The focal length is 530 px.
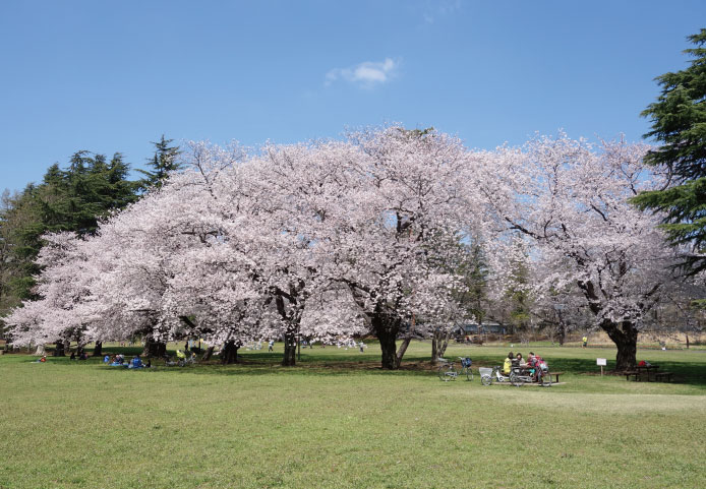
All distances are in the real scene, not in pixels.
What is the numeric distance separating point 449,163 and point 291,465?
26.3 m

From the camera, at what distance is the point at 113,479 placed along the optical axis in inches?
349

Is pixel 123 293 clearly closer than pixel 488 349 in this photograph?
Yes

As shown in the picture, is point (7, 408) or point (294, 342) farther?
point (294, 342)

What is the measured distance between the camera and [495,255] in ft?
108

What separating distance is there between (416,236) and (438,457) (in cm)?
2268

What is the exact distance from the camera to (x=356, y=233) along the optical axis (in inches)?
1211

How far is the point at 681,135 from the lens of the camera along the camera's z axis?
22828 mm

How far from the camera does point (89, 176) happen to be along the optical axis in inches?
2244

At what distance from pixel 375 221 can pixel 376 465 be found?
2313cm

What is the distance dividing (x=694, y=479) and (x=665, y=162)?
70.7 ft

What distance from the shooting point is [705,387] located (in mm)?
22656

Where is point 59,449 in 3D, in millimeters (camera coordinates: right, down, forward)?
(-6110, 4278, 10938)

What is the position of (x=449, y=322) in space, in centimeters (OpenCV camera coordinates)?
(637, 519, 3481)

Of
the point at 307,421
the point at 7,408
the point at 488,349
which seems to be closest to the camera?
the point at 307,421

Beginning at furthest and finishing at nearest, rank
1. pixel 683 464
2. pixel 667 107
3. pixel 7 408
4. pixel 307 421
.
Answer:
pixel 667 107 → pixel 7 408 → pixel 307 421 → pixel 683 464

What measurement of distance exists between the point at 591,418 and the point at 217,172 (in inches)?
1201

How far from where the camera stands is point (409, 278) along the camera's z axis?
102 feet

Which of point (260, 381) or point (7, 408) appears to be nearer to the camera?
point (7, 408)

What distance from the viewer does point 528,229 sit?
33000 millimetres

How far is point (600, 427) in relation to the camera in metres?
12.9

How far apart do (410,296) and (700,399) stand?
15.3 m

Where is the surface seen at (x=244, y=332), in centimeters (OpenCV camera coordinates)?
(-681, 556, 3300)
